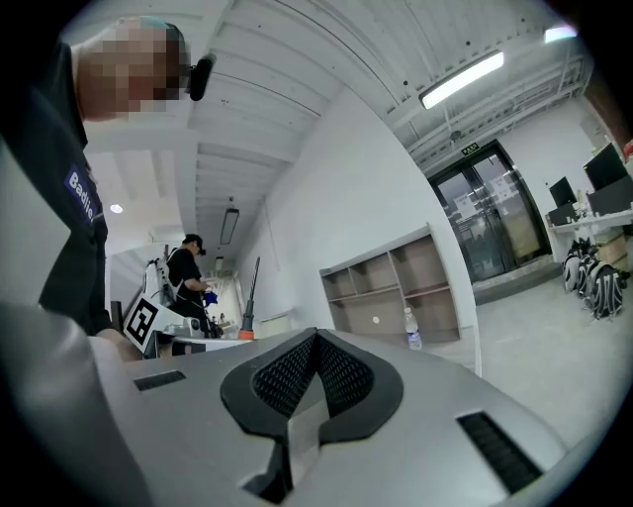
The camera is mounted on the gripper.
Query: Give the depth of the spot at pixel (335,171) relative to the camera. Answer in a sentence.
Result: The distance from the camera to the spot at pixel (335,171) is 3.9 ft.
Query: What's the range from the camera to the spot at pixel (226,318)? Answer in a sentence.
Result: The distance from the camera to the spot at pixel (226,318) comes out to 14.1 ft.
Query: how far between the spot at pixel (226,318) and the spot at pixel (335,171)
Answer in a sentence.
Result: The spot at pixel (226,318) and the spot at pixel (335,171) sit about 17.4 ft from each other.
Query: How far away from the viewer does the spot at pixel (355,176) sit? Answer in a sentence.
Result: In camera coordinates, the spot at pixel (355,176) has a depth of 3.4 ft.
